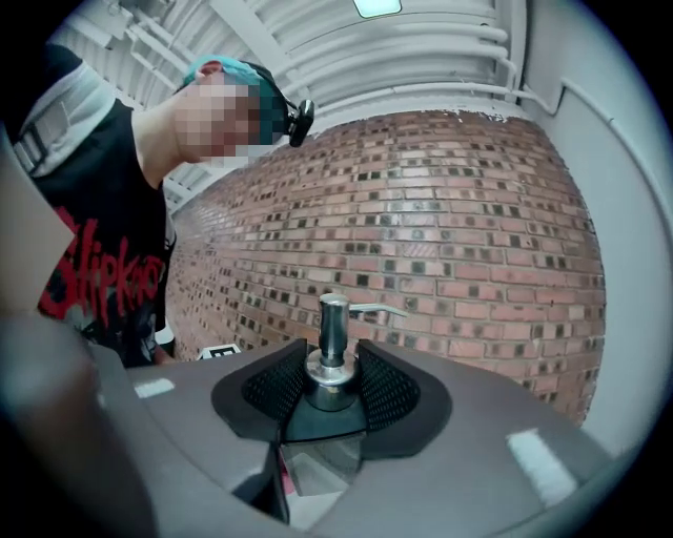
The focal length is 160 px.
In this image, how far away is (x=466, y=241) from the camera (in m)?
0.460

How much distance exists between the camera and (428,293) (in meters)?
0.473

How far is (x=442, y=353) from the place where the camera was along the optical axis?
0.404 m

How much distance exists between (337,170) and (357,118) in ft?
1.761

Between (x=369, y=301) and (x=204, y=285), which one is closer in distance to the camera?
(x=369, y=301)

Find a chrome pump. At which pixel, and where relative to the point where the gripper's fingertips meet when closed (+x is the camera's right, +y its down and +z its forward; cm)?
(332, 334), offset (0.5, -1.0, -1.6)

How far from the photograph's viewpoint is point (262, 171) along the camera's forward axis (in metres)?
1.138

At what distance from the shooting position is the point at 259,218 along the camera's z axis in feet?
3.119

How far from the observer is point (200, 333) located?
3.094 ft

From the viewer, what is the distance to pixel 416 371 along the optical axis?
0.059m

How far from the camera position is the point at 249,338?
0.722 meters

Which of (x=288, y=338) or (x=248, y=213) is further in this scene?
(x=248, y=213)

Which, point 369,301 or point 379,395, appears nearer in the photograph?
point 379,395

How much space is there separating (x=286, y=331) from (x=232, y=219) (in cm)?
99.7

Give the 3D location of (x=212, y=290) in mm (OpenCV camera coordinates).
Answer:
(-893, 204, 982)

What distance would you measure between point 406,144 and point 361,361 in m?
0.936

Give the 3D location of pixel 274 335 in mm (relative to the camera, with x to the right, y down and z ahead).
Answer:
(-278, 335, 664)

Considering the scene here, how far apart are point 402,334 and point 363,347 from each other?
1.510 feet
